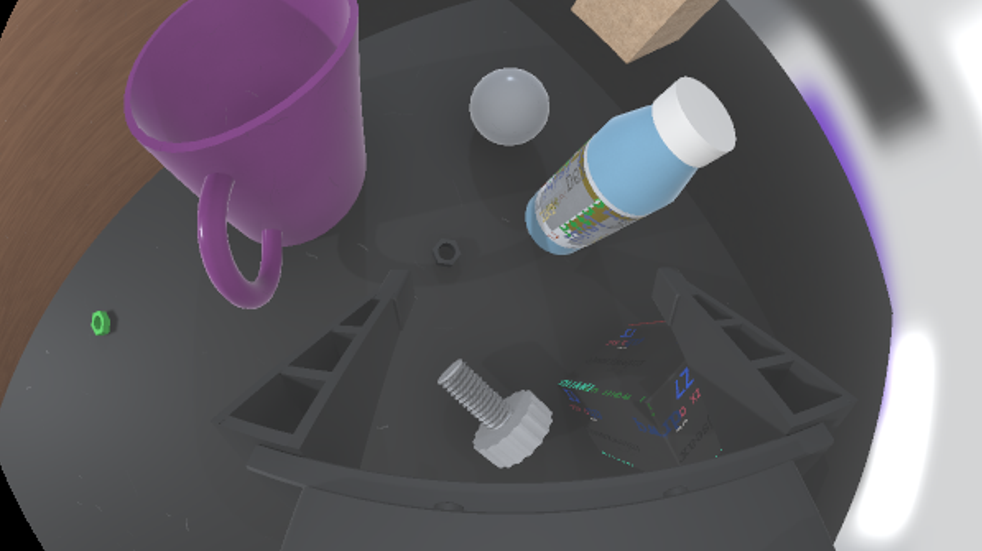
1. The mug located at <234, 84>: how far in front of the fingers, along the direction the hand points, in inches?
roughly 1.8 in
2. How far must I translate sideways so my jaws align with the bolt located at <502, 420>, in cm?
left by 1.3 cm
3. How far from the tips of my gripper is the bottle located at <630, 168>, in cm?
roughly 5.4 cm
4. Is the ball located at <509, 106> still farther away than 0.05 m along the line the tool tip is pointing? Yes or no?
yes
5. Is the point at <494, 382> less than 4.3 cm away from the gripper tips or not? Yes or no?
no
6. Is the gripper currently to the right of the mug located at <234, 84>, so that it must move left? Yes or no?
yes
